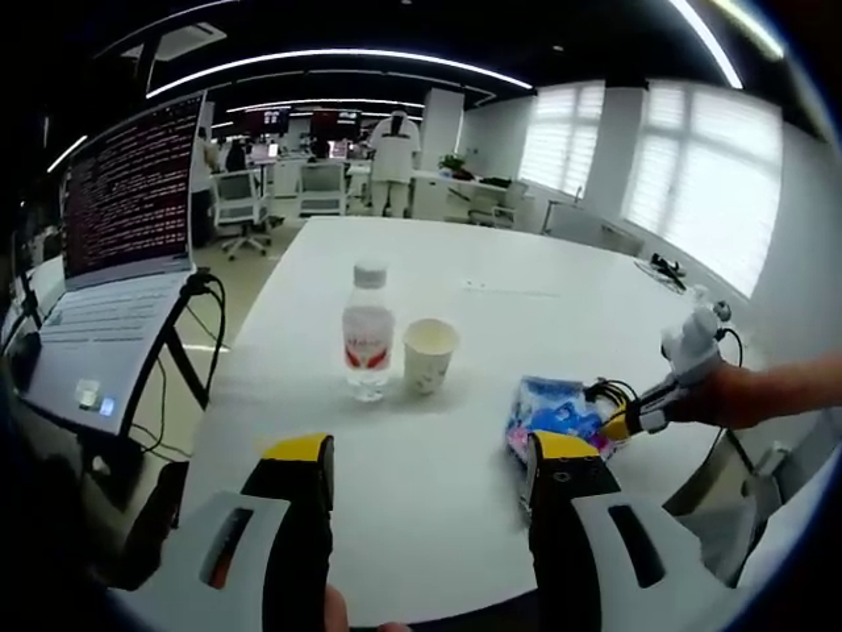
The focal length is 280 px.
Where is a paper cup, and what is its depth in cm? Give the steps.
Pixel: (430, 341)
Opposite edges: (411, 389), (438, 320)
Size in pixels = sqrt((438 - 411)^2 + (389 - 320)^2) = 74 px
Actual size ≈ 9.7 cm
Depth = focal length * actual size / size in pixels = 280 * 9.7 / 74 = 36.7 cm
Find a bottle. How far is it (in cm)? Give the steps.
Pixel: (366, 316)
Opposite edges: (344, 331), (392, 331)
Size in pixels = 392 - 344 = 48 px
Actual size ≈ 5.1 cm
Depth = focal length * actual size / size in pixels = 280 * 5.1 / 48 = 29.8 cm
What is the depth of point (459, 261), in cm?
78.8
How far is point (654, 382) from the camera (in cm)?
43.7
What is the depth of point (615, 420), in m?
0.270
